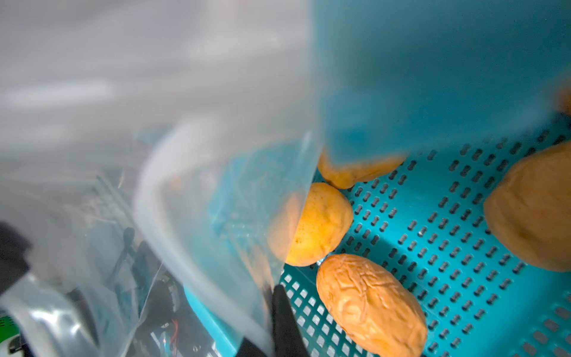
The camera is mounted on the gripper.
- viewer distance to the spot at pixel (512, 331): 15.3 centimetres
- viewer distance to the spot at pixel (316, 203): 17.5 centimetres
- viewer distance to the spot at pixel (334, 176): 18.5 centimetres
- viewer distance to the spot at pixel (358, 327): 15.5 centimetres
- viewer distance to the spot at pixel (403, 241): 19.0 centimetres
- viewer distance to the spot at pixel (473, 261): 16.6 centimetres
